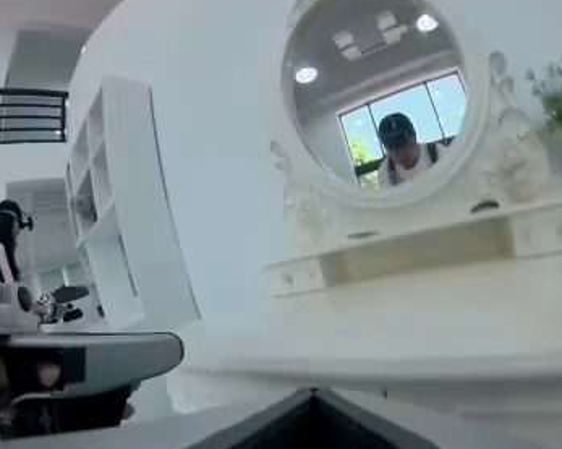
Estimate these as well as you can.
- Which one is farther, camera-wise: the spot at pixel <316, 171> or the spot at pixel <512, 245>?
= spot at pixel <316, 171>
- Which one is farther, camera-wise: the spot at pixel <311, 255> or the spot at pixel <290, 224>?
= spot at pixel <290, 224>
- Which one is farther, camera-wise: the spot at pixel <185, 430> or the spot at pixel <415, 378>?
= spot at pixel <415, 378>
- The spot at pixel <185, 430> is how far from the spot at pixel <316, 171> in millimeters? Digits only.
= 623
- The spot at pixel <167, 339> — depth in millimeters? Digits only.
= 152
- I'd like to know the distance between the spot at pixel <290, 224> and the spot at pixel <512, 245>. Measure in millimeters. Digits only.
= 532
